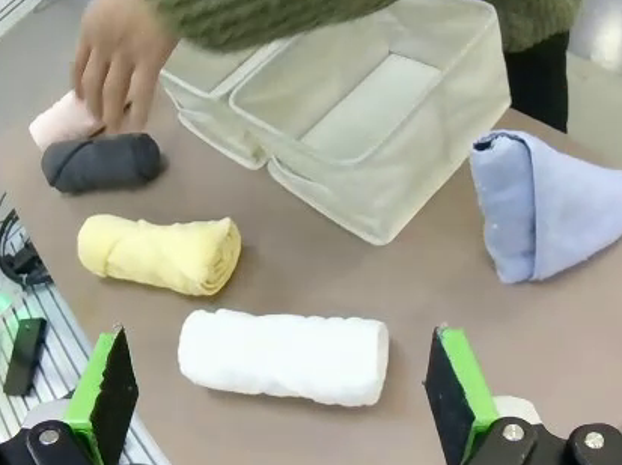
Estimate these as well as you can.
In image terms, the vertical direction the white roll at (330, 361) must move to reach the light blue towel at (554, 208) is up.
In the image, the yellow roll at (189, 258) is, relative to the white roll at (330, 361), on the left.
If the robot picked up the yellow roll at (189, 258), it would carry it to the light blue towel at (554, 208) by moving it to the right in the frame.
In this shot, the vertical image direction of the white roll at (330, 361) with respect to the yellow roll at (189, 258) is down.
